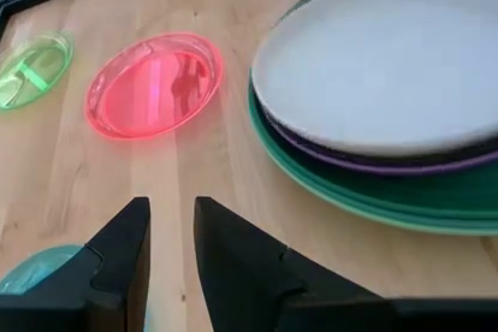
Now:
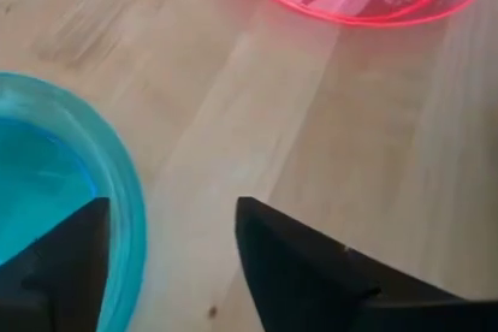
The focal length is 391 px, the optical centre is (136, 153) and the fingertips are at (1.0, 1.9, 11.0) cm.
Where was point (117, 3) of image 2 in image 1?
[66, 186]
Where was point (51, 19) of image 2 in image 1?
[40, 216]
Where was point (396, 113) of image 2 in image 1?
[218, 154]
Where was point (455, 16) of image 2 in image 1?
[220, 87]
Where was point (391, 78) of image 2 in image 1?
[208, 139]
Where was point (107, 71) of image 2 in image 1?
[80, 223]
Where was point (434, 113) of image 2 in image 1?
[234, 142]
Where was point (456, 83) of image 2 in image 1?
[237, 120]
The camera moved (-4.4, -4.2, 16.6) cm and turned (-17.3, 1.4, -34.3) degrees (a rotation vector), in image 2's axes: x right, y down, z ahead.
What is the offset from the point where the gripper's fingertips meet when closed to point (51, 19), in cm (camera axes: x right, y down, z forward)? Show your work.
In image 1: (40, 216)
Lens distortion: small, but the shift is too small to rely on once the turn is undone
Estimated depth ≈ 22.7 cm
Right of the camera = (x − centre x) × depth ÷ focal length = (51 − 136) × 22.7 ÷ 391 = -4.9 cm
Down from the camera = (y − centre y) × depth ÷ focal length = (19 − 153) × 22.7 ÷ 391 = -7.8 cm
From the fingertips = (right, down, depth) − fingertips = (-4.9, -7.8, 22.7) − (1.0, 1.9, 11.0) = (-5.9, -9.7, 11.7) cm
Would the fingertips close on that exact spot? no
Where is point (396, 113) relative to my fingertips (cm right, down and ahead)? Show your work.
In image 1: (218, 154)
Lens distortion: small
Without the rotation = (218, 154) rotated by (17.3, -1.4, 34.3) degrees = (230, 85)
Disparity in x = 230 − 396 = -166 px
Pixels from centre = 230 − 136 = 94 px
Depth = (focal length × move right − pixels from centre × move ahead) ÷ disparity = (391 × (-4.4) − 94 × 16.6) ÷ (-166) = (-1720.4 − 1560.4) ÷ (-166) = -3280.8 ÷ (-166) = 19.8 cm
Right of the camera = (x − centre x) × depth ÷ focal length = (396 − 136) × 19.8 ÷ 391 = 13.2 cm
Down from the camera = (y − centre y) × depth ÷ focal length = (113 − 153) × 19.8 ÷ 391 = -2.0 cm
From the fingertips = (right, down, depth) − fingertips = (13.2, -2.0, 19.8) − (1.0, 1.9, 11.0) = (12.2, -3.9, 8.8) cm
Would the fingertips close on that exact spot? no
